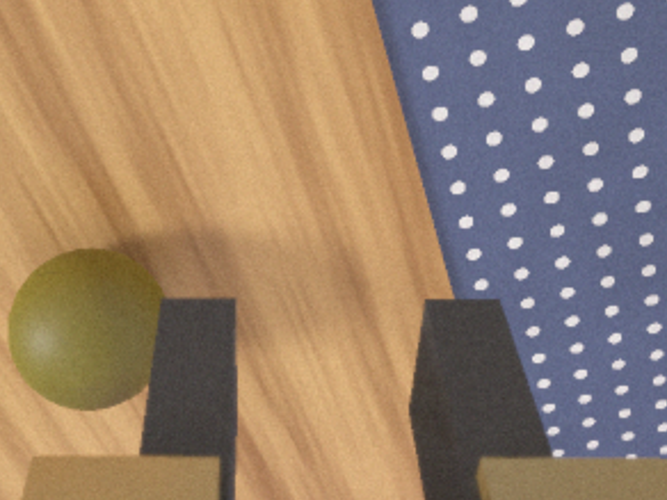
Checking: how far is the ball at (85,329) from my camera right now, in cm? approx. 20.7 centimetres
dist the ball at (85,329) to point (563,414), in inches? approx. 6.7 inches
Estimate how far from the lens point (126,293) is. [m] approx. 0.214 metres
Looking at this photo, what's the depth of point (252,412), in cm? approx. 28.4 centimetres
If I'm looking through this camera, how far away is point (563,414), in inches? approx. 11.9 inches
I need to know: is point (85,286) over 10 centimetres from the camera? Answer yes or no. yes
